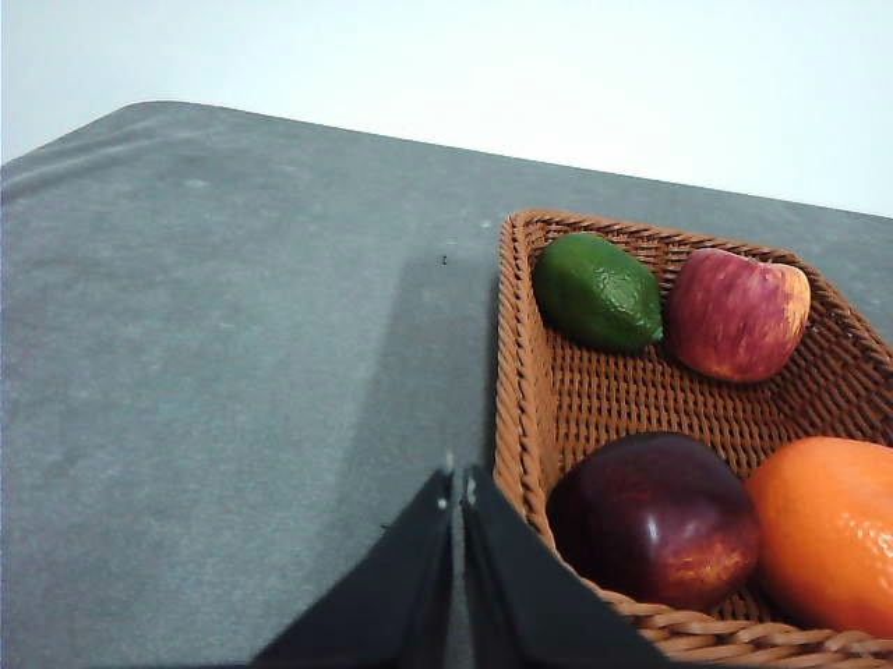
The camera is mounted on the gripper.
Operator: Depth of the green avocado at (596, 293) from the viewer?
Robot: ~0.35 metres
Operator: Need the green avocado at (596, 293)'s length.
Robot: ~0.08 metres
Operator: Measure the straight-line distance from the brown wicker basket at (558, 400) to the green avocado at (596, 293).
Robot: ~0.07 metres
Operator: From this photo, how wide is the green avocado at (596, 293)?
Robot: ~0.06 metres
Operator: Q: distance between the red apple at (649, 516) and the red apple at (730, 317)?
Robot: ~0.17 metres
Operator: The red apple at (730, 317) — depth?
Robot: ~0.33 metres
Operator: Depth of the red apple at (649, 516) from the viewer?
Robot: ~0.20 metres
